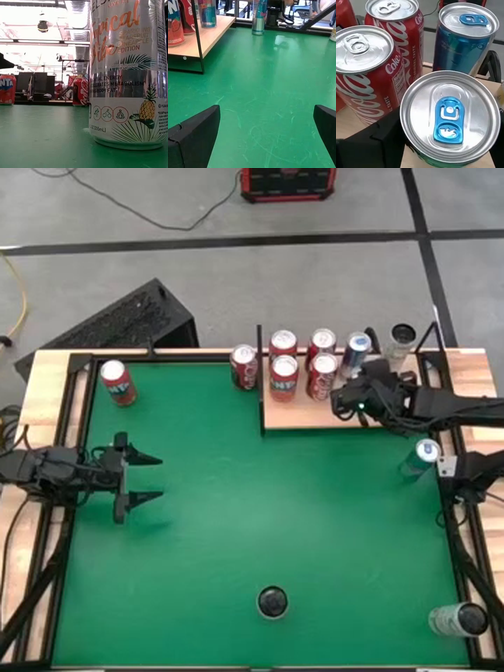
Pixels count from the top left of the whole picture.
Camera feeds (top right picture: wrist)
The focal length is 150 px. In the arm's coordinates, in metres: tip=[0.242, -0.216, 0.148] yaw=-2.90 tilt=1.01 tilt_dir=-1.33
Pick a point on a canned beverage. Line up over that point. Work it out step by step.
Canned beverage: pixel (450, 116)
Spot straight below the gripper: (445, 110)
Gap right in the picture ≈ 0.000 m
Gap up in the picture ≈ -0.017 m
Picture right, in the arm's axes = (cos(yaw), sin(yaw)) = (cos(-2.90), sin(-2.90)) = (-0.971, -0.239)
Picture up, in the arm's axes = (-sin(yaw), cos(yaw)) = (0.239, -0.971)
Move = gap right · picture right + gap up · picture up = 0.000 · (-0.971, -0.239) + (-0.017) · (0.239, -0.971) = (-0.004, 0.017) m
New position = tip + move = (0.242, -0.216) + (-0.004, 0.017) = (0.238, -0.199) m
Distance to move = √((-0.004)² + 0.017²) = 0.017 m
Lined up to begin with (within 0.02 m)? 0.017 < 0.02, so yes
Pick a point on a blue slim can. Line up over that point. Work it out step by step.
Blue slim can: pixel (466, 38)
Spot straight below the gripper: (445, 110)
Gap right in the picture ≈ 0.017 m
Gap up in the picture ≈ 0.048 m
Picture right, in the arm's axes = (cos(yaw), sin(yaw)) = (cos(-2.90), sin(-2.90)) = (-0.971, -0.239)
Picture up, in the arm's axes = (-sin(yaw), cos(yaw)) = (0.239, -0.971)
Move = gap right · picture right + gap up · picture up = 0.017 · (-0.971, -0.239) + 0.048 · (0.239, -0.971) = (-0.005, -0.051) m
New position = tip + move = (0.242, -0.216) + (-0.005, -0.051) = (0.237, -0.267) m
Distance to move = √((-0.005)² + (-0.051)²) = 0.051 m
Lined up to begin with (within 0.02 m)? 0.051 ≥ 0.02, so no
